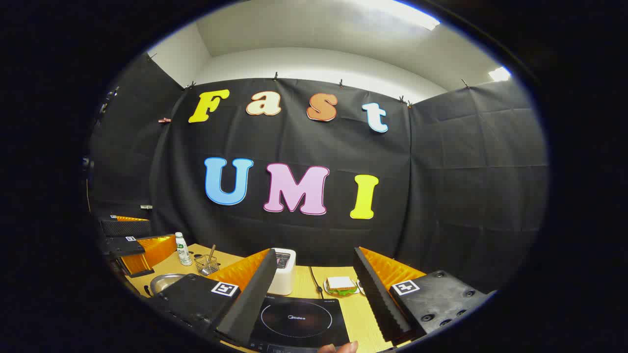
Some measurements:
camera to the point at (414, 171) distance pls
A. 23.4 inches B. 41.6 inches C. 131.3 inches D. 73.9 inches
B. 41.6 inches
Which one's further back, the point at (360, 166) or the point at (231, 216)?
A. the point at (360, 166) B. the point at (231, 216)
A. the point at (360, 166)
Judging from the image, how far is the point at (231, 216) from the point at (414, 171)?
A. 78.5 inches B. 53.1 inches
B. 53.1 inches
